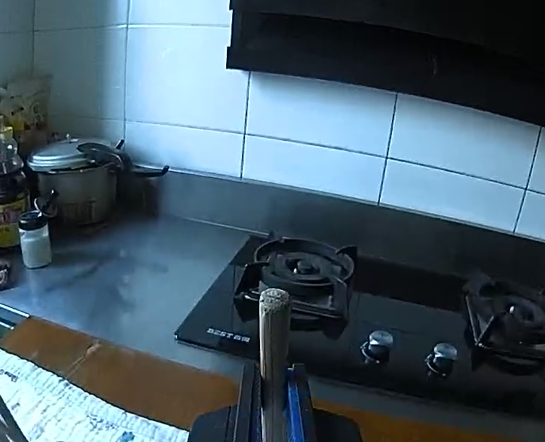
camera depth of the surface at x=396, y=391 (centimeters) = 63.8
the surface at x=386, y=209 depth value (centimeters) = 101.6
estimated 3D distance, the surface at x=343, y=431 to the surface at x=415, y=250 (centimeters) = 97.8
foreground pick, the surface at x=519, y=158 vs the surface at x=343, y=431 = surface at x=343, y=431
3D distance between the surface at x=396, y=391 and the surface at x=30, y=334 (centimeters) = 57.3
